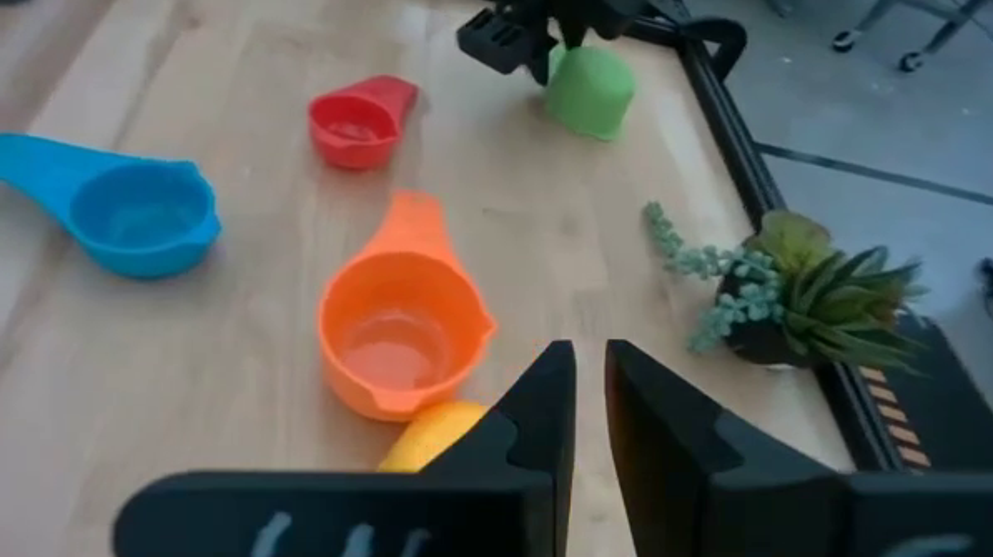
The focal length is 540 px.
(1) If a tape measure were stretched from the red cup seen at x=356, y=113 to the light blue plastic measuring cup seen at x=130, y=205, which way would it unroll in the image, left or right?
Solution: left
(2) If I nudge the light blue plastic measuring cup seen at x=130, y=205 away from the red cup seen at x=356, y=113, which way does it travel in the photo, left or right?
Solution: left
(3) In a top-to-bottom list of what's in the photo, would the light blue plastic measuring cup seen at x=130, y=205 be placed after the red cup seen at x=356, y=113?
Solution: yes
